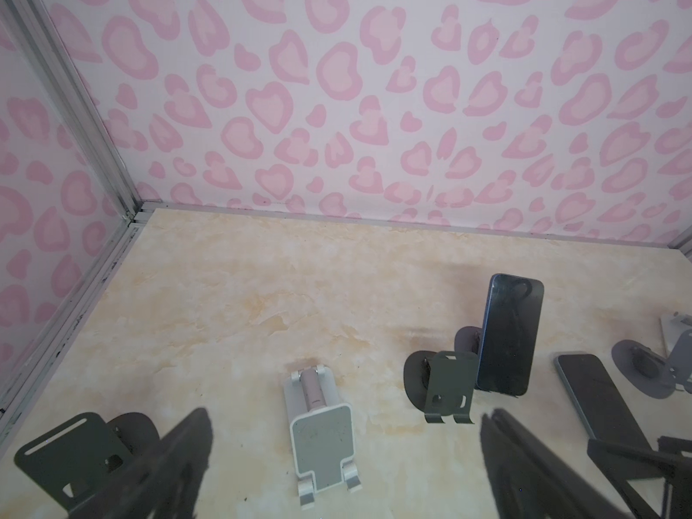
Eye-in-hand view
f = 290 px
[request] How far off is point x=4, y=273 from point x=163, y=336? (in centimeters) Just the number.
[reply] 21.8
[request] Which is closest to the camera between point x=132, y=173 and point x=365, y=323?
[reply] point x=365, y=323
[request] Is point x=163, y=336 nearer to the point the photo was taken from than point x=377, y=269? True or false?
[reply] True
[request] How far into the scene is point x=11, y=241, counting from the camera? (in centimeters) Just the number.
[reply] 39.2
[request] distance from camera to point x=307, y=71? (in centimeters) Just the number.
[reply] 43.2
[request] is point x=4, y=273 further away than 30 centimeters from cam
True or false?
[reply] True
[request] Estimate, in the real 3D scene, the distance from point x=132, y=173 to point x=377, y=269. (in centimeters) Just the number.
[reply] 49.6
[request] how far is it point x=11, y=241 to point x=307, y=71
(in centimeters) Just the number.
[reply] 46.3
